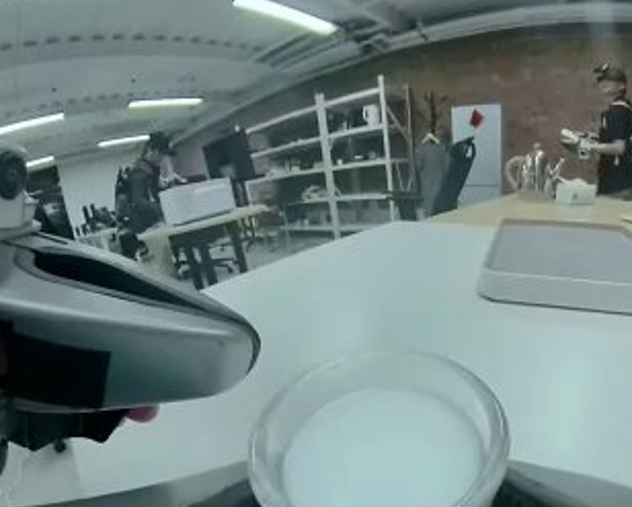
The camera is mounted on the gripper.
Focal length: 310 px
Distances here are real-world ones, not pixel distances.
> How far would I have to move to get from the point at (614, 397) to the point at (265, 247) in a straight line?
~4.71 m
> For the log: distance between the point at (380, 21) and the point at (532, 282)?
Somewhere around 3.96 m.
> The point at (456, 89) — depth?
About 3.39 m from the camera.
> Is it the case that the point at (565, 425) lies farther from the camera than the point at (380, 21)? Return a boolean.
False
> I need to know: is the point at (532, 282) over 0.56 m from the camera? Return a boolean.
False
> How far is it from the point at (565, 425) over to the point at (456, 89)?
Looks like 4.17 m.
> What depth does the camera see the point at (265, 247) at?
4.74 m or so.
